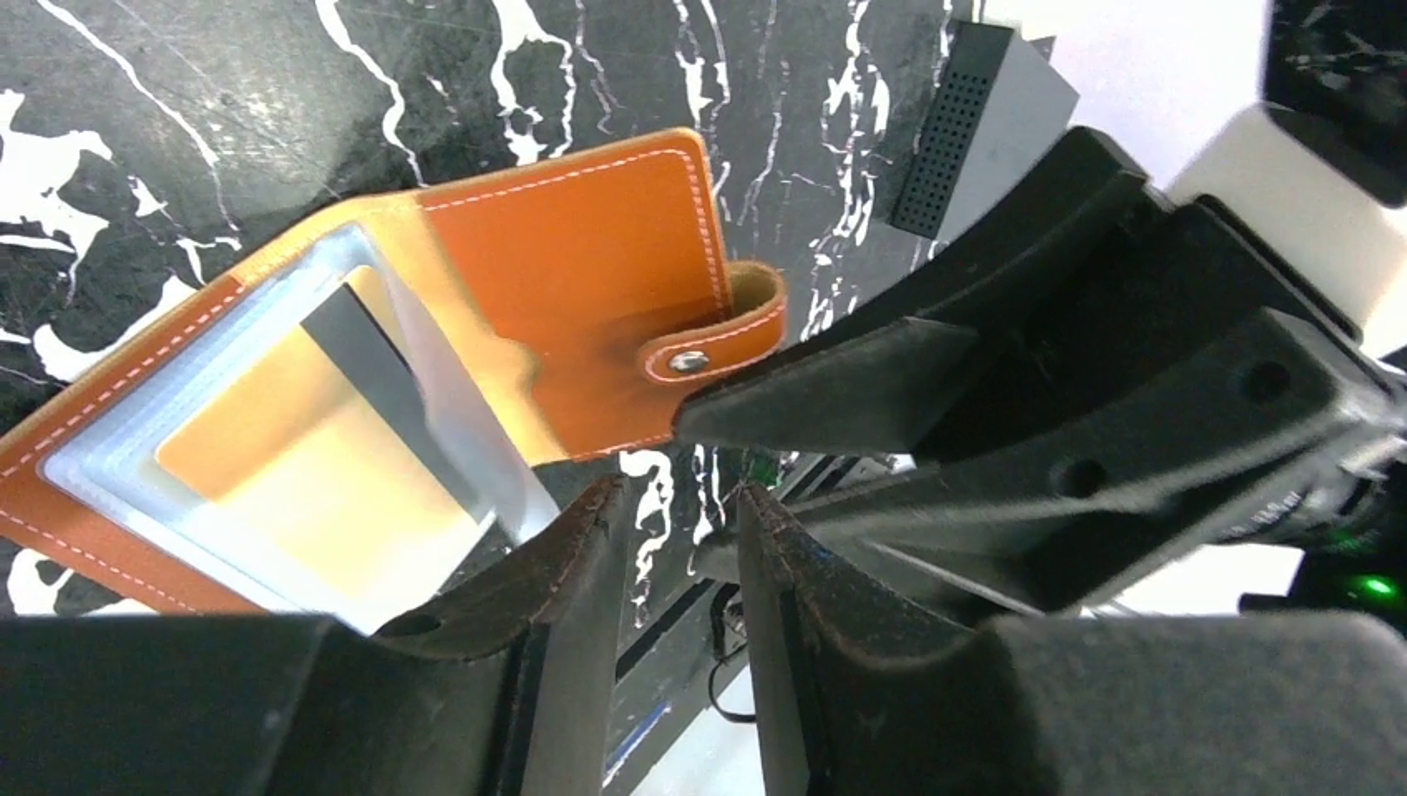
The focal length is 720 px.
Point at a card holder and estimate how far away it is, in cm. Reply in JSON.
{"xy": [559, 281], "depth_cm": 16.1}
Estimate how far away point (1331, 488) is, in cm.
16.8
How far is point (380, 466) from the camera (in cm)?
18.2
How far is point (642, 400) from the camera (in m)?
0.190
